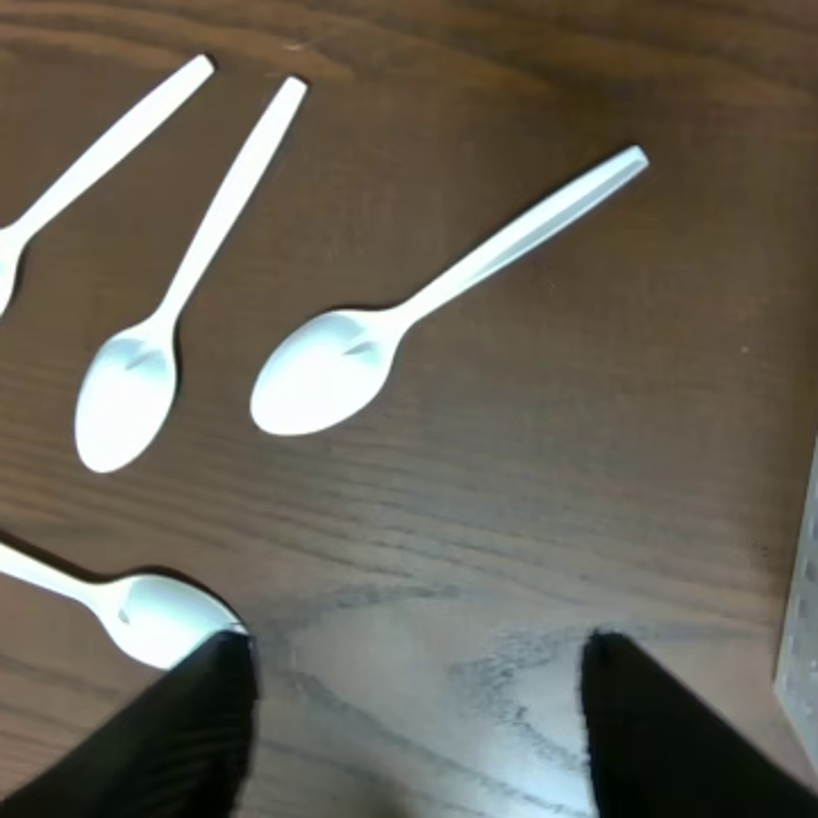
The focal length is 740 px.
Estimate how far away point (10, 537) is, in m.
0.301
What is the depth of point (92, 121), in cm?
28.2
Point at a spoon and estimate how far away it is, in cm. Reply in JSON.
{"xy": [326, 371], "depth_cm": 27.4}
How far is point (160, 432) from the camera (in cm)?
28.8
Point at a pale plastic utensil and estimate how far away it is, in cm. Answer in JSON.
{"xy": [128, 387], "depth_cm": 28.6}
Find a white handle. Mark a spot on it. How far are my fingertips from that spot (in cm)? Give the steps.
Where the fingertips would meet: pixel (403, 671), depth ≈ 9.5 cm
White handle: pixel (169, 94), depth ≈ 27.6 cm
Forward = object depth − fingertip depth = 27.6 − 9.5 = 18.1 cm
Right of the fingertips ≈ -9.0 cm
Down from the fingertips ≈ -15.3 cm
Distance = √(forward² + right² + down²) = √(18.1² + (-9.0)² + (-15.3)²) = 25.4 cm
